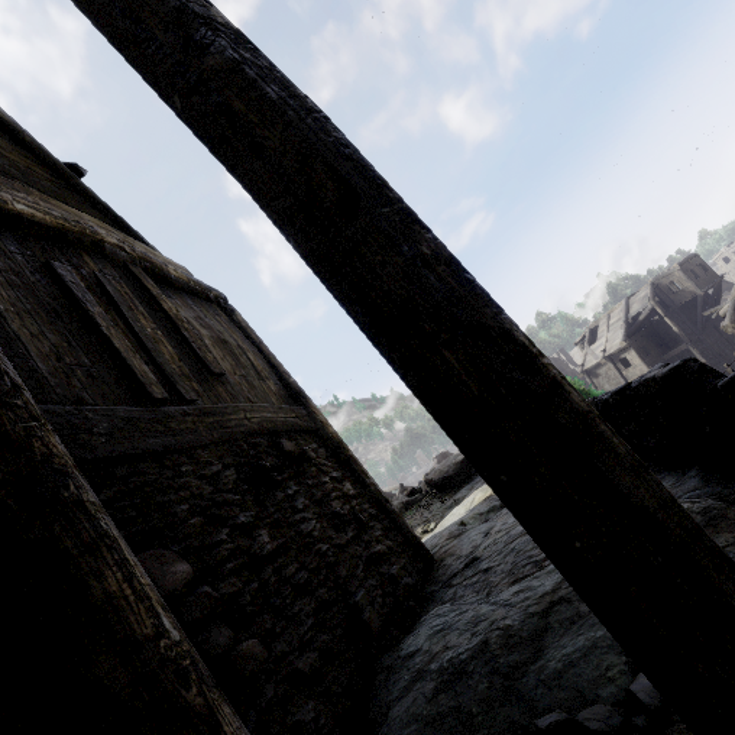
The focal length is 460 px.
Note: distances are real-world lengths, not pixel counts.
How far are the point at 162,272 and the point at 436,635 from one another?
202 inches

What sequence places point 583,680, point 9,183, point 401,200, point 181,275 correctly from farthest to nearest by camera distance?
point 181,275 → point 9,183 → point 583,680 → point 401,200

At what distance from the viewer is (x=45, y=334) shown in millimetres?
3448

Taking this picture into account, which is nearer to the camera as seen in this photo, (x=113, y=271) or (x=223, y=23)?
(x=223, y=23)

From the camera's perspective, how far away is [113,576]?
2.02m

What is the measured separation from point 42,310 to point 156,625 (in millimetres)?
2749

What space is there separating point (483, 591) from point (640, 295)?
42475mm

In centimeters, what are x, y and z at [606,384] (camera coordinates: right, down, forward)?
(2101, 153, 3985)

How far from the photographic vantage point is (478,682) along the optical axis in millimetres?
2500

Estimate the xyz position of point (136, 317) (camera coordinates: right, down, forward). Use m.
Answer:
(-2.25, -0.47, 4.63)

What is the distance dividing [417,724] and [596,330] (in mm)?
47885

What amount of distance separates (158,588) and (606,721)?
2.21 m

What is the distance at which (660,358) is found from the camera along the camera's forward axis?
3809 centimetres

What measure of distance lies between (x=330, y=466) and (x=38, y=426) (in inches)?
166

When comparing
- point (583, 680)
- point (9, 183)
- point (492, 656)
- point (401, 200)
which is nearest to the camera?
point (401, 200)

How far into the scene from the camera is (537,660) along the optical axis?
244cm

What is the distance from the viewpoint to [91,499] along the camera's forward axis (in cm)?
225

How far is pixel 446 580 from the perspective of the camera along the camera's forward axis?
17.6 ft

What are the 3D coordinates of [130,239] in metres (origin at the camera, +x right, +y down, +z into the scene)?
(-3.06, -1.64, 6.21)

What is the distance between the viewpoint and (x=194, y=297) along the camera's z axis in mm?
6601

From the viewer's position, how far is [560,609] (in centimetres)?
282

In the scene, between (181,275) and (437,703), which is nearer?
(437,703)

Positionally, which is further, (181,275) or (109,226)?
(181,275)
